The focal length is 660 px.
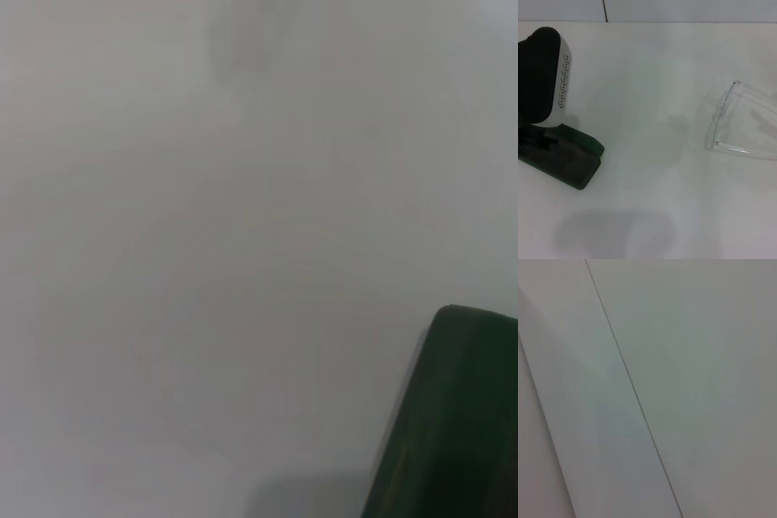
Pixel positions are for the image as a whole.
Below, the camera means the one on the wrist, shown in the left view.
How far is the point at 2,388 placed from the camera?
0.32m

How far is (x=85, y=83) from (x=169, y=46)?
0.05m

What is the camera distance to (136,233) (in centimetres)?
30.4

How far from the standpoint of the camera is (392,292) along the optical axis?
26.2 centimetres

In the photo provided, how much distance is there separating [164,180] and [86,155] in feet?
0.15

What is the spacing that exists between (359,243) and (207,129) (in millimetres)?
88

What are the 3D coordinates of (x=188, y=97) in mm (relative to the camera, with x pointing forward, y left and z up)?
(302, 33, 74)

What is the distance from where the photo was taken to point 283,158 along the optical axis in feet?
0.93

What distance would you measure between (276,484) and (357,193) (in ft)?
0.40

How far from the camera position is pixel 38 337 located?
318 millimetres

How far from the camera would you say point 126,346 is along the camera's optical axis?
30.0 centimetres

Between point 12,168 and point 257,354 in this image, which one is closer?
point 257,354

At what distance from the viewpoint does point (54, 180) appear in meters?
0.32

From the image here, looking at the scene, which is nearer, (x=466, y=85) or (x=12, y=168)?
(x=466, y=85)

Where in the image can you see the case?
(459, 410)

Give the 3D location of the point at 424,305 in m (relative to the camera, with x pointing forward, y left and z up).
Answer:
(0.258, -0.064, -0.018)

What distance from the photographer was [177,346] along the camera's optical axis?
291 millimetres

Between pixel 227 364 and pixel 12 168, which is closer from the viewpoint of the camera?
pixel 227 364
